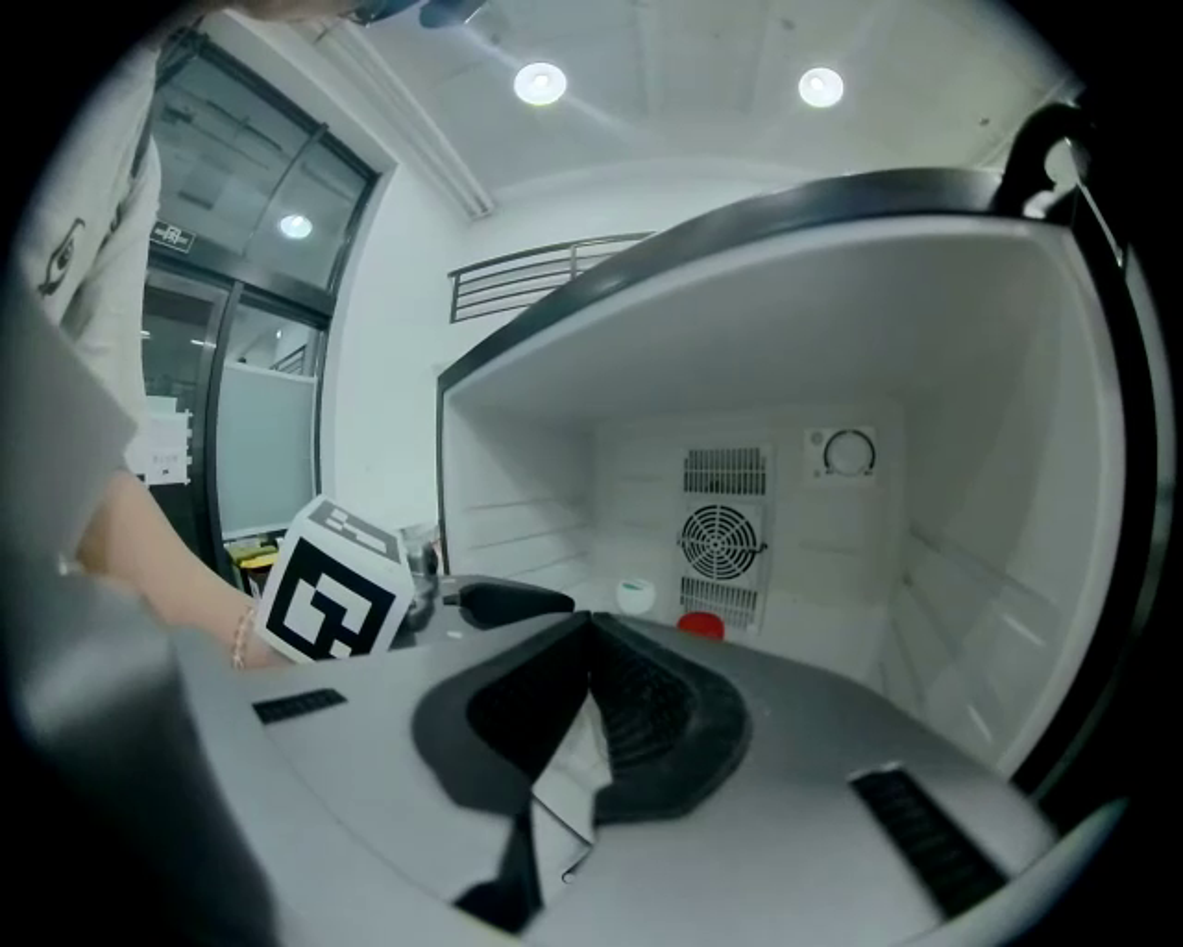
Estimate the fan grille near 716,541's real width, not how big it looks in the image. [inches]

It measures about 3.3 inches.

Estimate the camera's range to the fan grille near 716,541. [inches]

Roughly 10.8 inches from the viewpoint.

